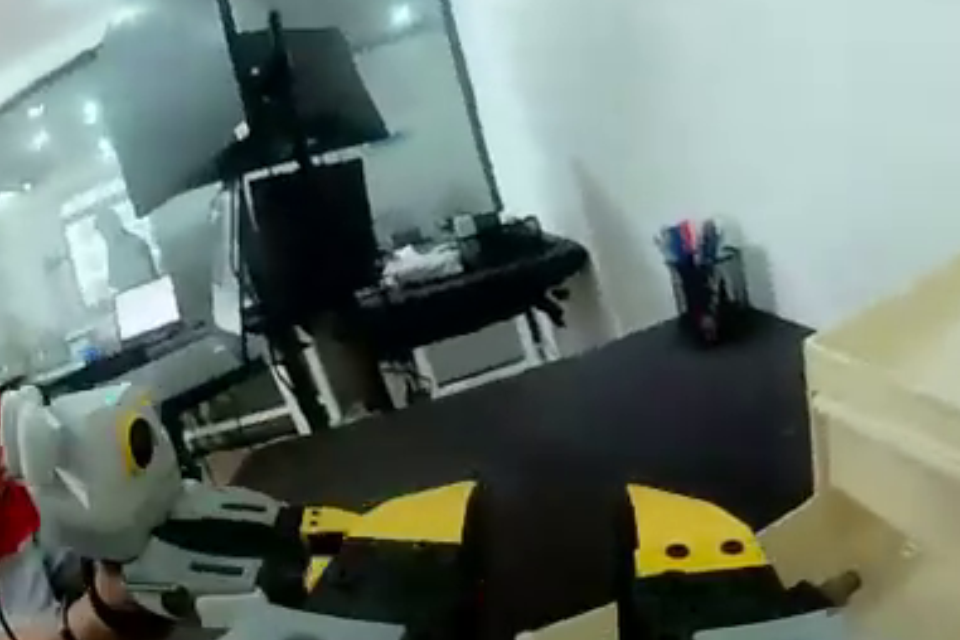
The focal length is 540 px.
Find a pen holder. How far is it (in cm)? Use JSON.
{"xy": [711, 296], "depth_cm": 59.8}
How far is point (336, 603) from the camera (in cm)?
6.2
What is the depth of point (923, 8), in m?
0.287
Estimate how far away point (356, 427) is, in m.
0.608
